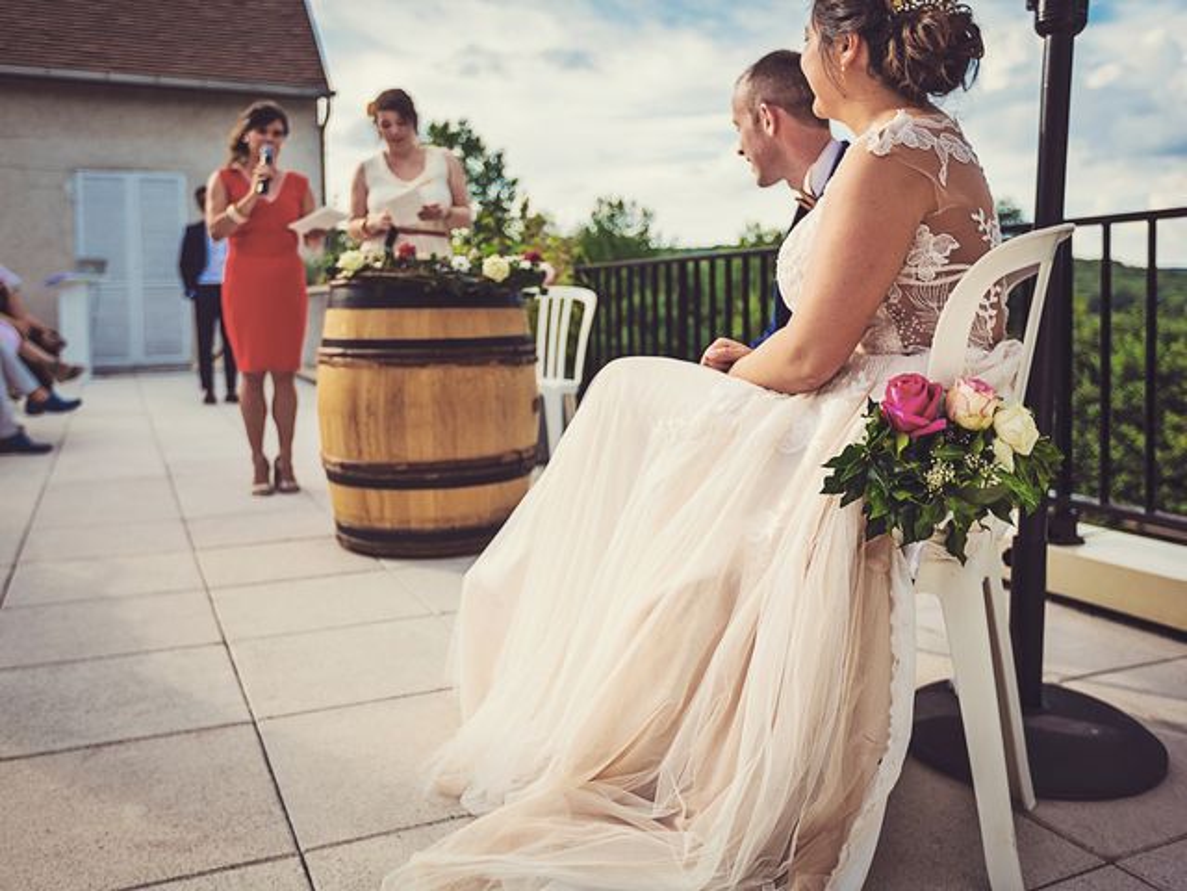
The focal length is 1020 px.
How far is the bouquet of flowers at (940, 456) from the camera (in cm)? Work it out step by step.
Opposite edges: (822, 465), (1057, 463)
True size ~ 33.9 cm
Apparent size = sqrt((1057 - 822)**2 + (465 - 463)**2) = 235 px
Depth = focal length * true size / apparent size = 1020 * 33.9 / 235 = 147.1 cm
